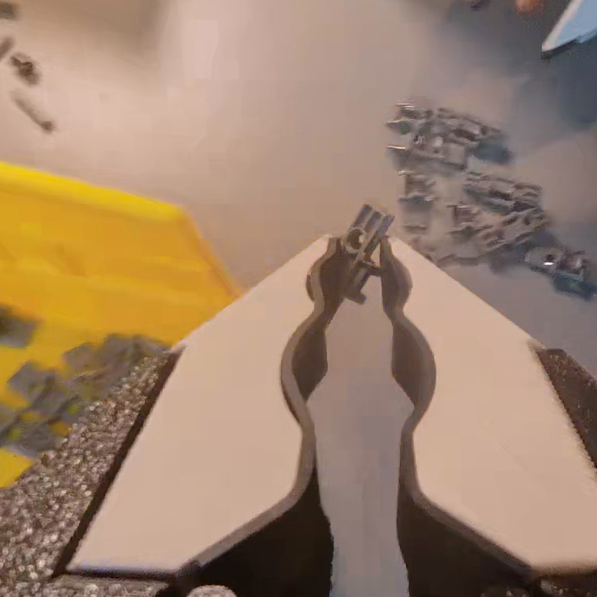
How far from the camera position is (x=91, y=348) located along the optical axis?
0.783 feet

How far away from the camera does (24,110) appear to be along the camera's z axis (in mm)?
283

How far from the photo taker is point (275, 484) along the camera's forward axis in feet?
0.24

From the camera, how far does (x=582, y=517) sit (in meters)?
0.07

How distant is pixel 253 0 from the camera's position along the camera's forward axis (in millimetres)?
304

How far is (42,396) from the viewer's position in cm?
23.2

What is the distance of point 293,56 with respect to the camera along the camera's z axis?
0.960 ft

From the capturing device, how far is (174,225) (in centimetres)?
15.4
